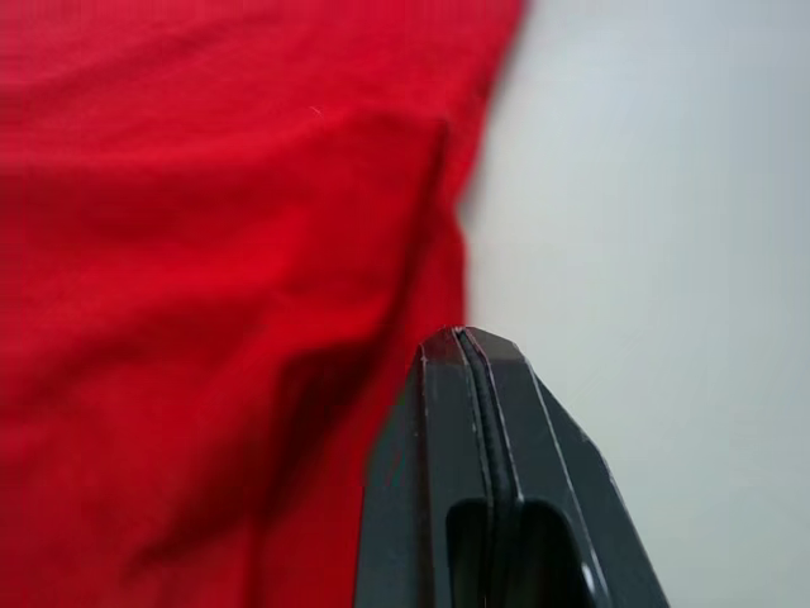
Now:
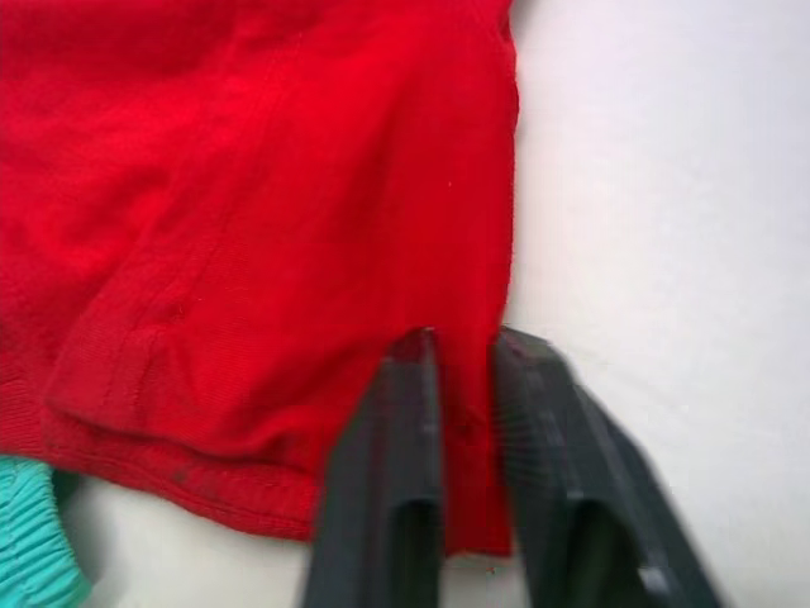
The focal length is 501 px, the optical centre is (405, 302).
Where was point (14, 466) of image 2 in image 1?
out of view
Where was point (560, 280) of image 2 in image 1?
hidden
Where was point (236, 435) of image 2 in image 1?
out of view
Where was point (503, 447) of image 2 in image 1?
on the gripper
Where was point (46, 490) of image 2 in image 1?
out of view
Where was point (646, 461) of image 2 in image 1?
on the gripper
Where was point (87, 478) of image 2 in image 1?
out of view
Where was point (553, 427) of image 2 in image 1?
on the gripper
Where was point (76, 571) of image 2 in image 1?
out of view
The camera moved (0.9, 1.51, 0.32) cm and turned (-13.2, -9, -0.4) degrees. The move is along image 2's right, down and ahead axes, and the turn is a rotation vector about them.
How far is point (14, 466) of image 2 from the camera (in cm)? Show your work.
Same point in image 1: out of view, so can't triangulate
Estimated depth ≈ 10.7 cm
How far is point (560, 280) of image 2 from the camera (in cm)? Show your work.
Same point in image 1: hidden, so can't triangulate
Estimated depth ≈ 10.4 cm
